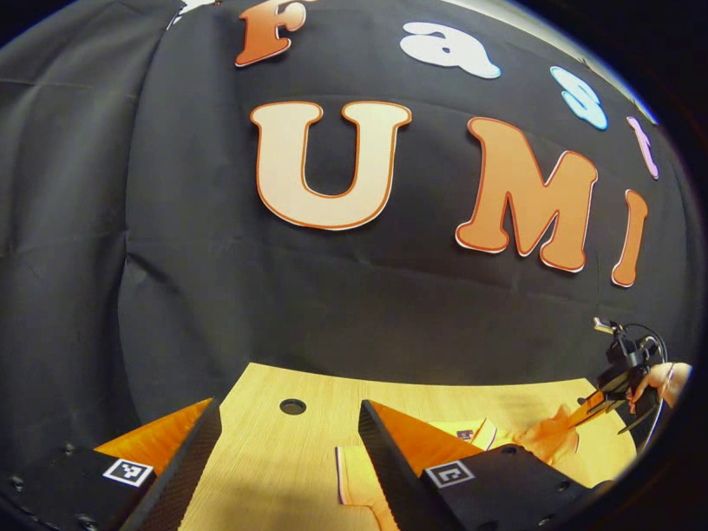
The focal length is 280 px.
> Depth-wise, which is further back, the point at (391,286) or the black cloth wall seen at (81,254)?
The point at (391,286) is more distant.
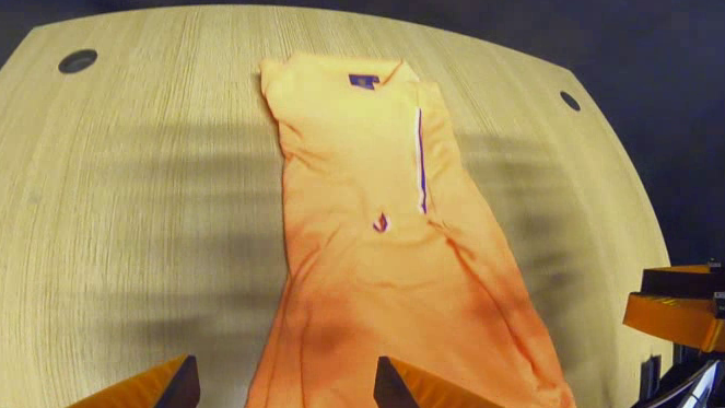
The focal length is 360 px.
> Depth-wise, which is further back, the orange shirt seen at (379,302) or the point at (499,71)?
The point at (499,71) is more distant.
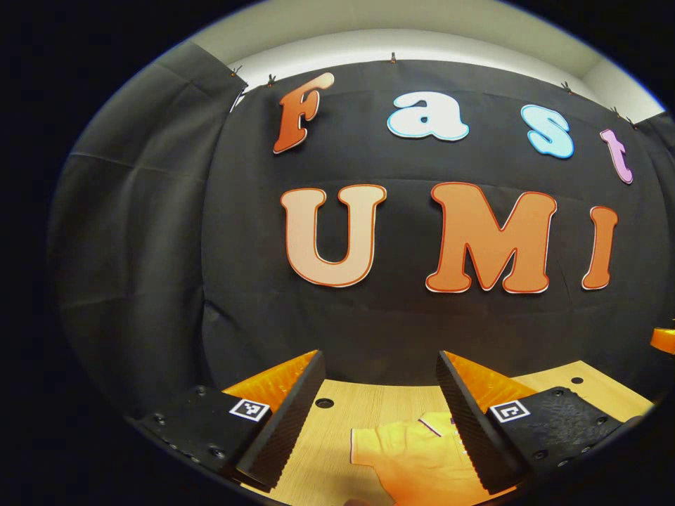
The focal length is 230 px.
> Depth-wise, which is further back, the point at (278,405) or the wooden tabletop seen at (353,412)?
The wooden tabletop seen at (353,412) is more distant.
